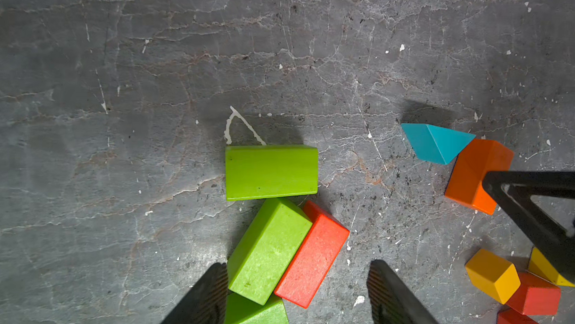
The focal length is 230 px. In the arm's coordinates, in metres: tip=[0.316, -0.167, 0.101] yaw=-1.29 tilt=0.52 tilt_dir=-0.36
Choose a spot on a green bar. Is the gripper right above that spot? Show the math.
Green bar: at (269, 249)
Spot straight below the gripper: (268, 226)
Gap right in the picture ≈ 0.000 m
Gap up in the picture ≈ -0.016 m
Picture right, in the arm's axes = (cos(yaw), sin(yaw)) = (cos(-1.29), sin(-1.29)) = (0.277, -0.961)
Picture up, in the arm's axes = (-sin(yaw), cos(yaw)) = (0.961, 0.277)
Move = gap right × picture right + gap up × picture up = 0.000 × (0.277, -0.961) + (-0.016) × (0.961, 0.277) = (-0.015, -0.004) m
New position = tip + move = (0.316, -0.167) + (-0.015, -0.004) = (0.301, -0.171) m
Length of the move = √((-0.015)² + (-0.004)²) = 0.016 m
Lined up (within 0.02 m)? 0.016 < 0.02, so yes
